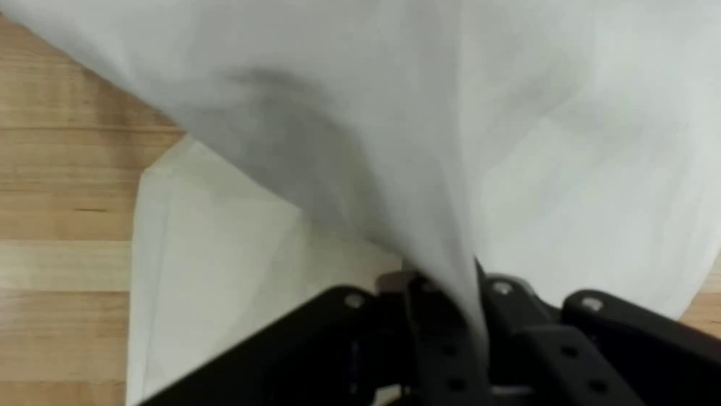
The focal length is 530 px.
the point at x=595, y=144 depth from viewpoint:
217 mm.
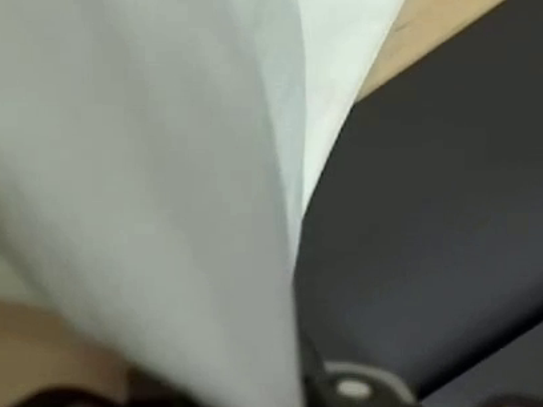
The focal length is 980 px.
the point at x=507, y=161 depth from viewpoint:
1993 mm.
